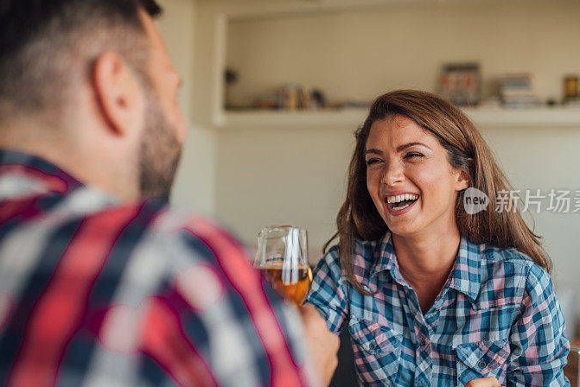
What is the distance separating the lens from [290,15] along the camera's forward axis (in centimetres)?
561

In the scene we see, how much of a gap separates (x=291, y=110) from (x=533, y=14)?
2098 mm

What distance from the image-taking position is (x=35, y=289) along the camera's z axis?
426mm

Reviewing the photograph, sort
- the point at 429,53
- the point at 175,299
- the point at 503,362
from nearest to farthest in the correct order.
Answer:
the point at 175,299 < the point at 503,362 < the point at 429,53

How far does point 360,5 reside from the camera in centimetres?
514

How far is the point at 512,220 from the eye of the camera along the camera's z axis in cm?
152

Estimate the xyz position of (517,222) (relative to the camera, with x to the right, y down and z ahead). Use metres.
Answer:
(0.56, 0.07, 1.53)

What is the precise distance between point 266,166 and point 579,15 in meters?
2.86

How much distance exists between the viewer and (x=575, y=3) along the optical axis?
15.2 feet

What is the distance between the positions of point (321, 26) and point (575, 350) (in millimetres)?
4533

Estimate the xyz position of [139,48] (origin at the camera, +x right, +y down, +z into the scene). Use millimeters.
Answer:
(-137, -132, 572)

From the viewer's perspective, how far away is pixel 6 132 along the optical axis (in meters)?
0.53

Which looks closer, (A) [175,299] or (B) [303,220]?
(A) [175,299]

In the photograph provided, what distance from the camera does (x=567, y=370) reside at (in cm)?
136

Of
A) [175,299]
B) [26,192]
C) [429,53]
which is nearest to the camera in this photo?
[175,299]

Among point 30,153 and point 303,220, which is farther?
point 303,220

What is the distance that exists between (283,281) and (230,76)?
4.93m

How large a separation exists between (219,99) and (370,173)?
13.6 ft

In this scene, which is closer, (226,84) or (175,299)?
(175,299)

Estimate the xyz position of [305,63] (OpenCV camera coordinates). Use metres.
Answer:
(0.14, -1.17, 5.59)

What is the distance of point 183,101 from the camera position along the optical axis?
5.56 meters

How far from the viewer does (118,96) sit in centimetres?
53

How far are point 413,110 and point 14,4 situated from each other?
1.16 metres
